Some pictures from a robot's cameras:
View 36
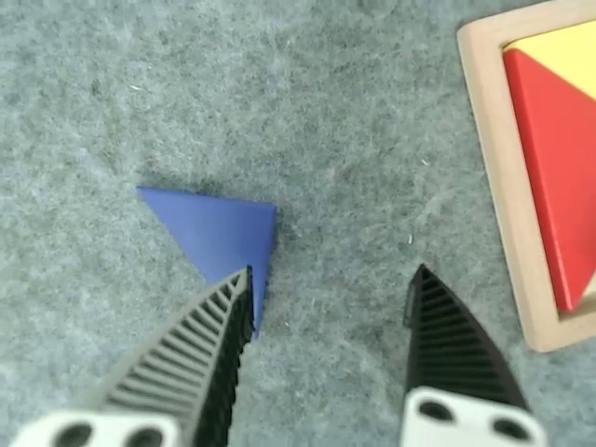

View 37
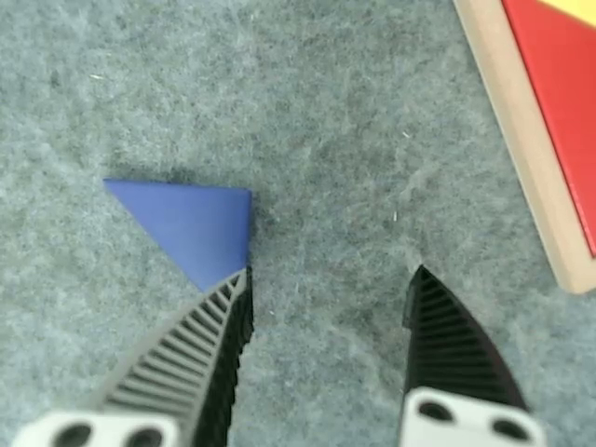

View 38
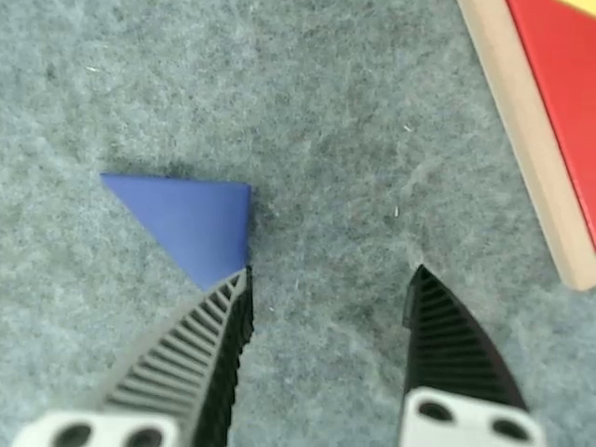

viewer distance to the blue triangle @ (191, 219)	0.13m
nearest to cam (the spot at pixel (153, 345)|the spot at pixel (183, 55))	The spot at pixel (153, 345)
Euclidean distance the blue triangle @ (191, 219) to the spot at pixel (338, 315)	0.06m
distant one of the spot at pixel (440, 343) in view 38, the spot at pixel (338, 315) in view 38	The spot at pixel (338, 315) in view 38
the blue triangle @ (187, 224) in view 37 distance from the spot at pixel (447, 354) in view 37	0.09m
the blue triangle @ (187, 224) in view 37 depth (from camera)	0.14m
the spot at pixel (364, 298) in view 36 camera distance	0.16m
